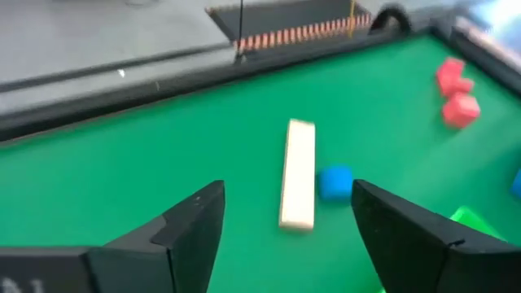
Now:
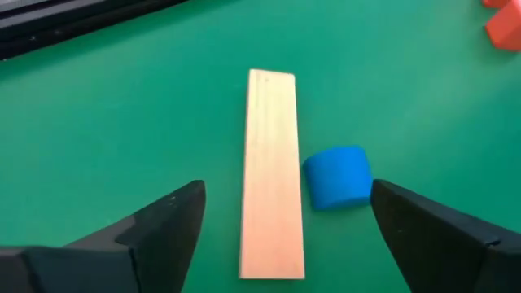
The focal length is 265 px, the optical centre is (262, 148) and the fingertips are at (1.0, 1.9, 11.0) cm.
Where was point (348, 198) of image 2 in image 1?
[341, 195]
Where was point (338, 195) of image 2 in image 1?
[335, 192]
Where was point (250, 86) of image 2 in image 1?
[289, 128]
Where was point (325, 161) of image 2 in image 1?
[330, 173]
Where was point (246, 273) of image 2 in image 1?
[283, 219]
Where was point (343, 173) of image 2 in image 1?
[339, 180]
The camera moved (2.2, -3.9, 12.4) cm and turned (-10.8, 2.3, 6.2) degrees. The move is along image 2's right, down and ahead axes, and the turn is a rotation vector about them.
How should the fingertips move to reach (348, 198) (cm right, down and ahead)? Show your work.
Same point in image 1: (341, 195)
Lens distortion: small
Without the rotation = (341, 195) rotated by (10.8, -2.3, -6.2) degrees = (330, 136)
Disparity in y = 136 − 198 = -62 px
Pixels from centre = 136 − 148 = -12 px
Depth = (focal length × move down − pixels from centre × move ahead) / disparity = (265 × (-3.9) − (-12) × 12.4) / (-62) = (-1033.5 − (-148.8)) / (-62) = -884.7 / (-62) = 14.3 cm
Right of the camera = (x − centre x) × depth / focal length = (348 − 262) × 14.3 / 265 = 4.6 cm
Down from the camera = (y − centre y) × depth / focal length = (198 − 148) × 14.3 / 265 = 2.7 cm
Offset = (right, down, depth) − fingertips = (4.6, 2.7, 14.3) − (1.0, 1.9, 11.0) = (3.6, 0.8, 3.3) cm
Would the fingertips close on that exact spot? no
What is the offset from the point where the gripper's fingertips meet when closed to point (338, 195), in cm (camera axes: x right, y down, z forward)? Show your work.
Same point in image 1: (335, 192)
Lens distortion: small
Without the rotation = (335, 192) rotated by (10.8, -2.3, -6.2) degrees = (325, 134)
Disparity in y = 134 − 195 = -61 px
Pixels from centre = 134 − 148 = -14 px
Depth = (focal length × move down − pixels from centre × move ahead) / disparity = (265 × (-3.9) − (-14) × 12.4) / (-61) = (-1033.5 − (-173.6)) / (-61) = -859.9 / (-61) = 14.1 cm
Right of the camera = (x − centre x) × depth / focal length = (338 − 262) × 14.1 / 265 = 4.0 cm
Down from the camera = (y − centre y) × depth / focal length = (195 − 148) × 14.1 / 265 = 2.5 cm
Offset = (right, down, depth) − fingertips = (4.0, 2.5, 14.1) − (1.0, 1.9, 11.0) = (3.0, 0.6, 3.1) cm
Would the fingertips close on that exact spot? no
